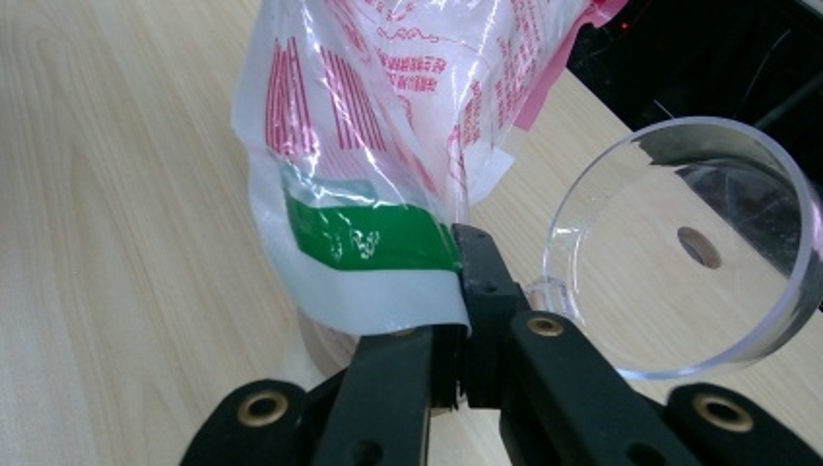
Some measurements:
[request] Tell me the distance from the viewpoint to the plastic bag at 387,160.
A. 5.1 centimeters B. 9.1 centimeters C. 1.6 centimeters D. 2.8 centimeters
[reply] B
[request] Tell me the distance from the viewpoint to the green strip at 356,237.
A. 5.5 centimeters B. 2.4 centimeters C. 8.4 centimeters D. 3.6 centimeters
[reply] C
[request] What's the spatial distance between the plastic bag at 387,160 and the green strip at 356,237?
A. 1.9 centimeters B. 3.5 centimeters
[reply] A
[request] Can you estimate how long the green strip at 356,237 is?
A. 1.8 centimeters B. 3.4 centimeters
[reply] B
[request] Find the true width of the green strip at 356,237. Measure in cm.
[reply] 1.3 centimeters
